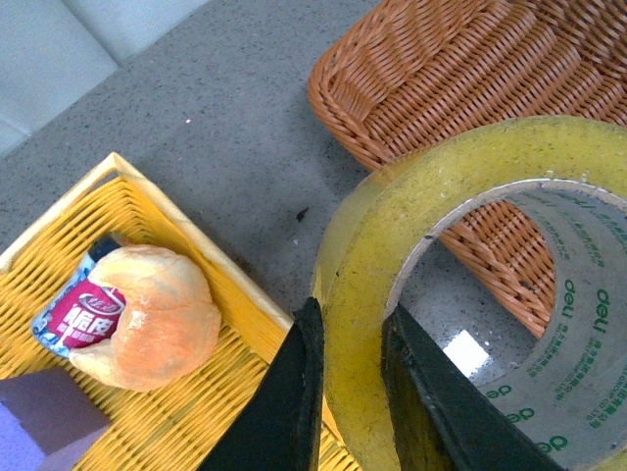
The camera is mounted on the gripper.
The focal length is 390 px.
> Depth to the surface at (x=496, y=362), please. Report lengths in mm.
About 275 mm
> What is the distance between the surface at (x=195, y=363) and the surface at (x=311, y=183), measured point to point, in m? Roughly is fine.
About 0.16 m
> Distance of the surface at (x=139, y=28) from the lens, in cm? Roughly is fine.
About 34 cm
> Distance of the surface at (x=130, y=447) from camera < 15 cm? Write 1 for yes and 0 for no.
0
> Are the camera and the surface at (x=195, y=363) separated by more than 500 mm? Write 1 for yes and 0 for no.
0
